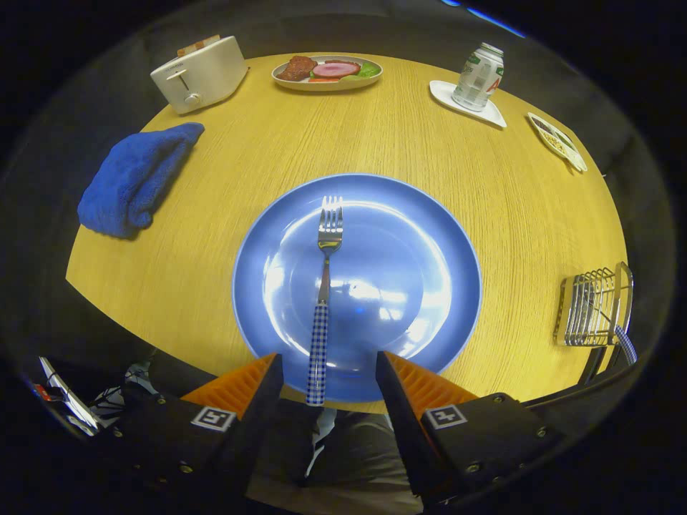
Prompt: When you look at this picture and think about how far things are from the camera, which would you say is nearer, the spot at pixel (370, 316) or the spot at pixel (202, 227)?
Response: the spot at pixel (370, 316)

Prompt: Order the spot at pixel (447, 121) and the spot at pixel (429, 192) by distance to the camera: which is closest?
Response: the spot at pixel (429, 192)

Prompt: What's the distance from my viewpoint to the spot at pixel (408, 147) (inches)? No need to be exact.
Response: ~10 inches

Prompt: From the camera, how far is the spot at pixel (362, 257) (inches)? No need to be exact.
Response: ~8 inches

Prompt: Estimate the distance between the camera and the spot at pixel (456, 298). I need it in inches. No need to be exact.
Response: ~7 inches

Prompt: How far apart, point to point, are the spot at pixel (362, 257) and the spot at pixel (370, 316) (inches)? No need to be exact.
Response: ~2 inches

